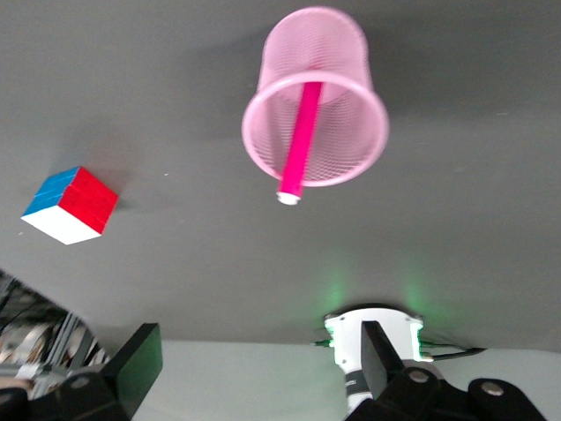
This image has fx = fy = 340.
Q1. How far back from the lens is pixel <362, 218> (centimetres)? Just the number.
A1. 43.4

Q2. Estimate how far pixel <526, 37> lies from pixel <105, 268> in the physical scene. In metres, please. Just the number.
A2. 0.634

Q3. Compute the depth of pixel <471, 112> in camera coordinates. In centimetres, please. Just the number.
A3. 30.4

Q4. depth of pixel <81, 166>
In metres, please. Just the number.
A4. 0.393

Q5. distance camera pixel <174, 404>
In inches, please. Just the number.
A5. 32.4

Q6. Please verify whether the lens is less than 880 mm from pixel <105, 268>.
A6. yes

